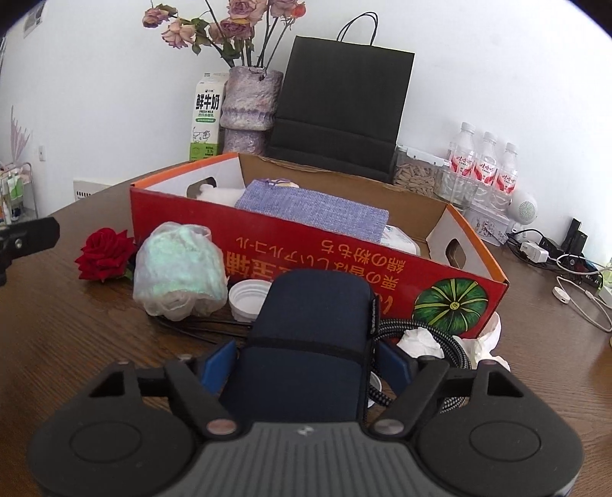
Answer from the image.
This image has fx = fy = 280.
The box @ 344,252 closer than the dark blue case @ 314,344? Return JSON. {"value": false}
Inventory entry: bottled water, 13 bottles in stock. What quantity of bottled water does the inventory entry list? 13 bottles
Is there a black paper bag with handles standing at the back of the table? Yes, a black paper bag with handles is standing there.
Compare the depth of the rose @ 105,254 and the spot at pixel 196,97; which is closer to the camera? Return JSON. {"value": "rose @ 105,254"}
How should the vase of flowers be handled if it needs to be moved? Hold the vase firmly by its body and keep it upright so the flowers don't fall out or get damaged.
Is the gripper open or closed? The gripper is open, with its jaws spread apart on either side of a dark blue object.
